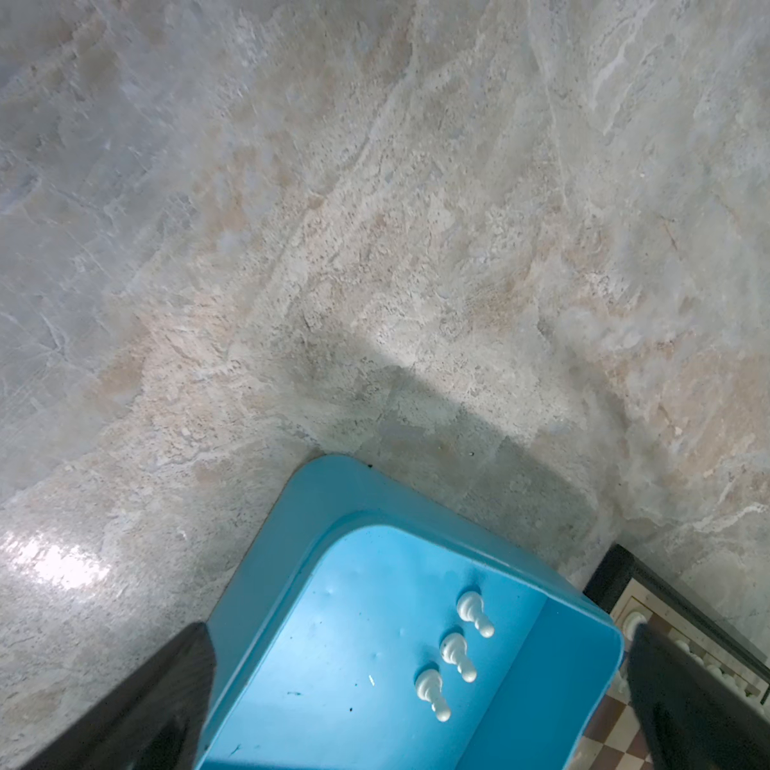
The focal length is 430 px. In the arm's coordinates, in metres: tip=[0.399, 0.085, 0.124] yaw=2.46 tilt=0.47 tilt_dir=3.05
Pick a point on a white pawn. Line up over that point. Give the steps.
White pawn: at (469, 607)
Spot straight below the gripper: (345, 516)
Offset right in the picture ≈ 0.078 m
Offset up in the picture ≈ -0.090 m
Picture right, in the arm's axes = (cos(yaw), sin(yaw)) = (cos(2.46), sin(2.46)) = (-0.777, 0.630)
Picture up, in the arm's axes = (-sin(yaw), cos(yaw)) = (-0.630, -0.777)
Move = offset right × picture right + offset up × picture up = 0.078 × (-0.777, 0.630) + (-0.090) × (-0.630, -0.777) = (-0.004, 0.119) m
Target = tip + move = (0.399, 0.085) + (-0.004, 0.119) = (0.395, 0.204) m
Distance to move = √((-0.004)² + 0.119²) = 0.119 m
Lined up to begin with (within 0.02 m)? 0.119 ≥ 0.02, so no
